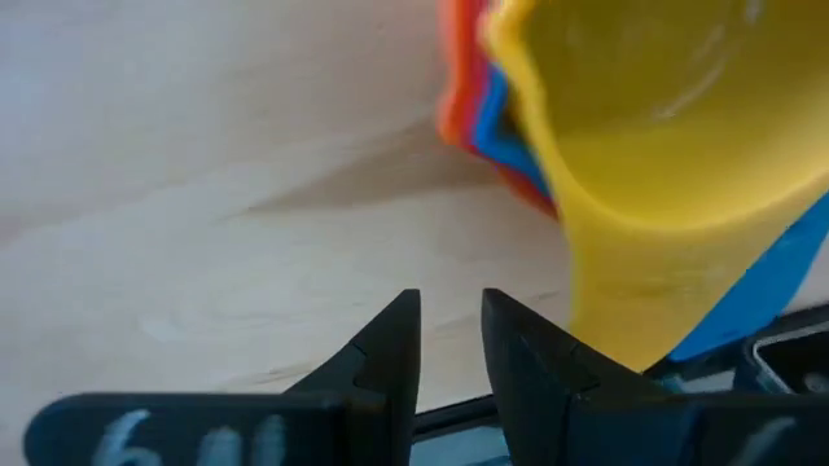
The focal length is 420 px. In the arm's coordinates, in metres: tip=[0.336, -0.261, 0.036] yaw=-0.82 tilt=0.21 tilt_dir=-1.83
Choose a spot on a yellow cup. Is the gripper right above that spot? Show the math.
Yellow cup: pixel (648, 118)
Spot straight below the gripper: (432, 227)
Error right in the picture: about 0.061 m
Error up in the picture: about 0.040 m
Picture right, in the arm's axes = (cos(yaw), sin(yaw)) = (cos(-0.82), sin(-0.82)) = (0.682, -0.731)
Picture up, in the arm's axes = (-sin(yaw), cos(yaw)) = (0.731, 0.682)
Move = error right * picture right + error up * picture up = 0.061 * (0.682, -0.731) + 0.040 * (0.731, 0.682) = (0.071, -0.017) m
Goal = tip + move = (0.336, -0.261) + (0.071, -0.017) = (0.407, -0.278) m
Distance to move = sqrt(0.071^2 + (-0.017)^2) = 0.073 m
Lined up (within 0.02 m)? 0.073 >= 0.02, so no
